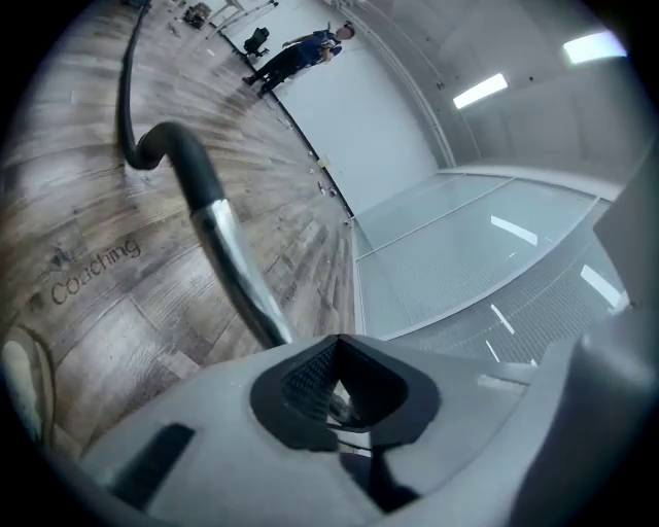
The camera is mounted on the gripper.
> In this image, which is closer: pixel (429, 258) or pixel (432, 150)?
pixel (429, 258)
> Let me check the distance from pixel (390, 278) to pixel (421, 294). Measure in cm.
34 centimetres
> From this vantage point, how far off is pixel (290, 170), in cm?
127 centimetres
> distance camera pixel (390, 278)
Measure in cm.
125 centimetres
> From the camera's point of view, is pixel (361, 184) or pixel (204, 360) farther away?
pixel (361, 184)
> What depth does the camera see pixel (421, 294) at, in cm?
93 centimetres
